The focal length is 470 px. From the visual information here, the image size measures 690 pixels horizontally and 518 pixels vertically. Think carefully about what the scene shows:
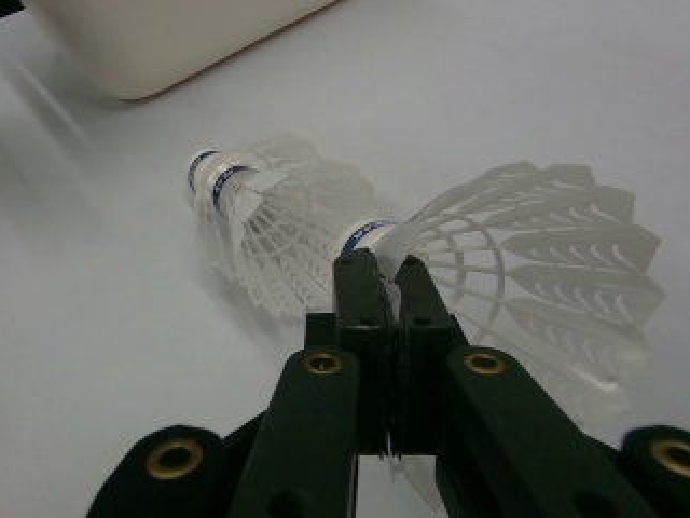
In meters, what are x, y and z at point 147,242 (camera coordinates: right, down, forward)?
(-0.098, -0.008, 0.230)

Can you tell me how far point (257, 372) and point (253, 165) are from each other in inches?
3.54

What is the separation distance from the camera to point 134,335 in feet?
0.642

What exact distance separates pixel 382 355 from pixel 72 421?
0.503 ft

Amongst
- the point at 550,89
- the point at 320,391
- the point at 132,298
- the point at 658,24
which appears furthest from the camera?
the point at 658,24

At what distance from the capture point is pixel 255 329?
7.51 inches

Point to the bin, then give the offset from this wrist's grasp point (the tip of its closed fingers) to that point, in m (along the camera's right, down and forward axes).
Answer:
(169, 37), offset (-0.118, -0.147, 0.181)

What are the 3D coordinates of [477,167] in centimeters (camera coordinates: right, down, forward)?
(6.6, -4.6, 23.4)

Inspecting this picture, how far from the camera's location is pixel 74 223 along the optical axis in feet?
0.806

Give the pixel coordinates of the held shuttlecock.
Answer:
(525, 260)

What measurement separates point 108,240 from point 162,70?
13.4cm

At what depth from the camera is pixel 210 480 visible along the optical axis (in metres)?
0.052

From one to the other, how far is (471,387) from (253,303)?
14.5 cm

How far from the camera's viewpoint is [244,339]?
0.188 m

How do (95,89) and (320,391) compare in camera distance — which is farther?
(95,89)

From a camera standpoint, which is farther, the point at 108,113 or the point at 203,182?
the point at 108,113

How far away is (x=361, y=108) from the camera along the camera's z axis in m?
0.278

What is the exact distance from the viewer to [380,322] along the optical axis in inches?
3.06

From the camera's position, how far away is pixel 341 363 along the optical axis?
0.233ft
